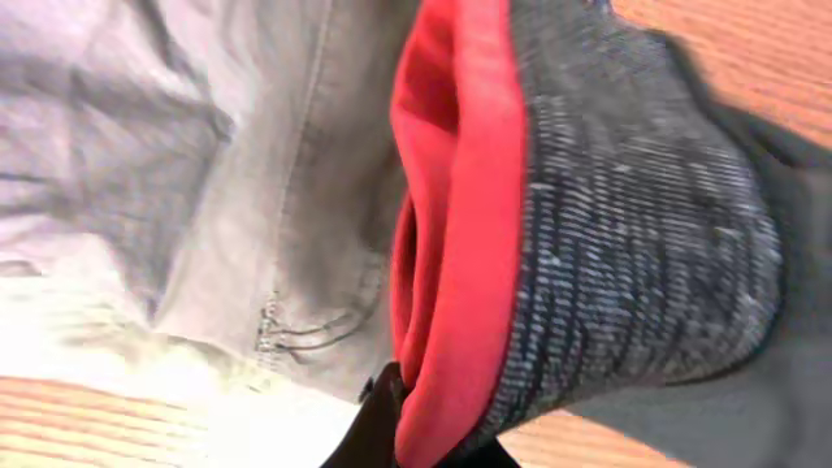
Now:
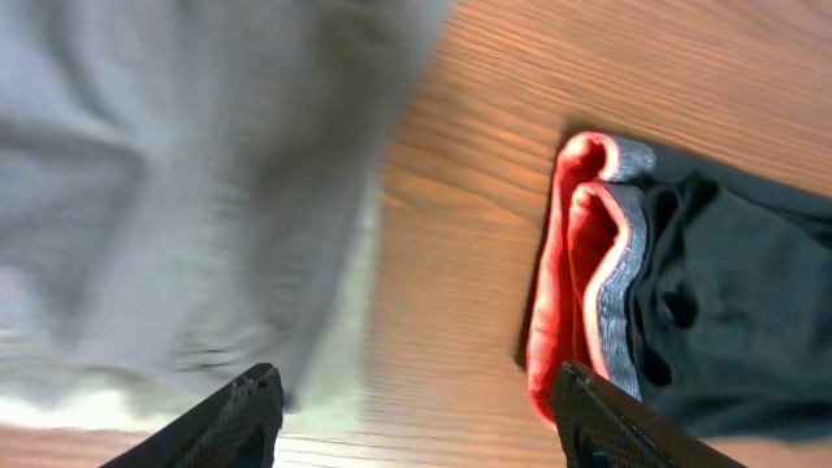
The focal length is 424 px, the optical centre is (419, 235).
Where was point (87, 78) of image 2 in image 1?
[166, 29]
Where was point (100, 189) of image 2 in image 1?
[182, 152]
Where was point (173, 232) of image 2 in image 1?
[255, 201]
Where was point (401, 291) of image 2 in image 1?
hidden
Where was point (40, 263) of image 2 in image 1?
[126, 231]
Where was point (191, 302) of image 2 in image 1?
[275, 279]
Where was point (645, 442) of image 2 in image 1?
on the gripper
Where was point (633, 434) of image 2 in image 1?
on the gripper
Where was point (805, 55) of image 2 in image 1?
out of view
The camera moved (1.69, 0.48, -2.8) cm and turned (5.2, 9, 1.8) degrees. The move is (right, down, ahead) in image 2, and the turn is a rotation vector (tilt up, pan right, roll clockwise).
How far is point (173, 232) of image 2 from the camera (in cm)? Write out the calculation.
Same point in image 1: (255, 201)
Lens distortion: small
With the camera's turn undone = (255, 201) rotated by (-5.2, -9, -1.8) degrees = (173, 245)
Parallax in y = 245 - 232 = 13 px
Pixels from centre = 245 - 235 = 10 px
Depth = (focal length * move down - pixels from centre * move ahead) / parallax = (424 * 0.48 - 10 * (-2.8)) / 13 = (203.52 - (-28)) / 13 = 231.52 / 13 = 17.8 cm
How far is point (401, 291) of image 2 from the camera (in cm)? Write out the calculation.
Same point in image 1: hidden, so can't triangulate
Estimated depth: about 25.8 cm
